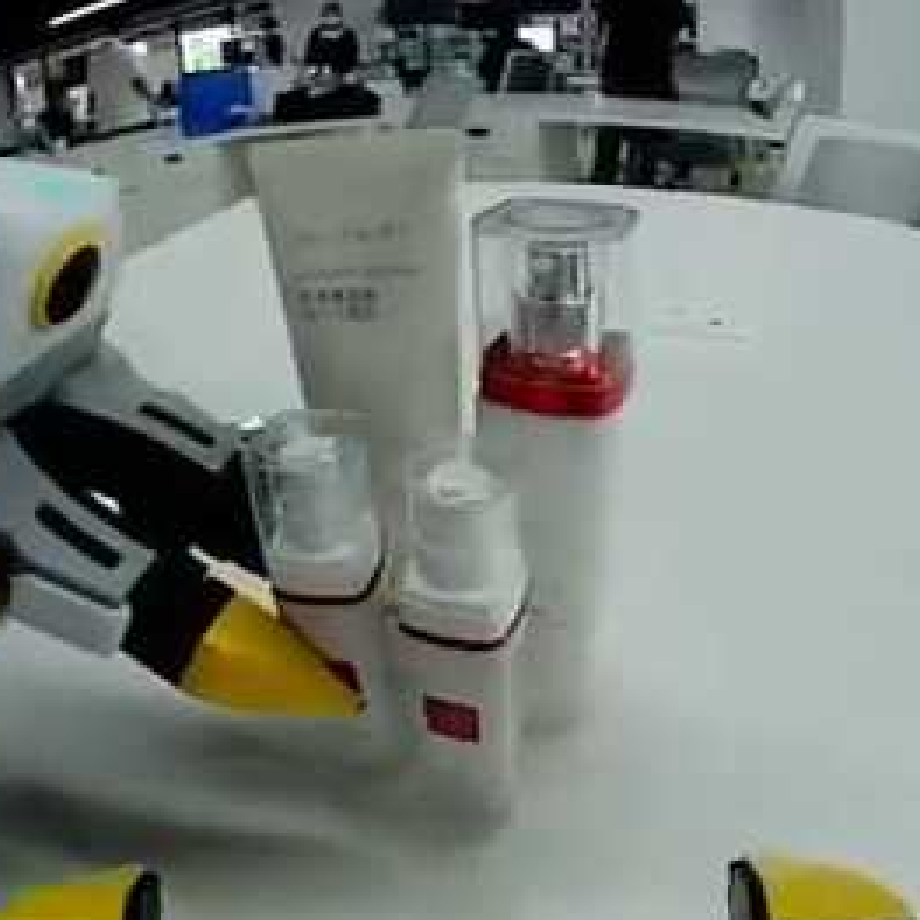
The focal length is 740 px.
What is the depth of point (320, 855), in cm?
22.0
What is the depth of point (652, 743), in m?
0.25
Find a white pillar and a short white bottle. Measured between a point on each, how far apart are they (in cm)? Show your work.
White pillar: at (886, 5), depth ≈ 172.1 cm
Short white bottle: at (460, 603), depth ≈ 17.1 cm
Gap across the image ≈ 248.9 cm
Depth gap = 172.1 - 17.1 = 155.0 cm
Total distance = √(gap across the image² + depth gap²) = √(248.9² + 155.0²) = 293.2 cm
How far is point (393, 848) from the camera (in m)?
0.22
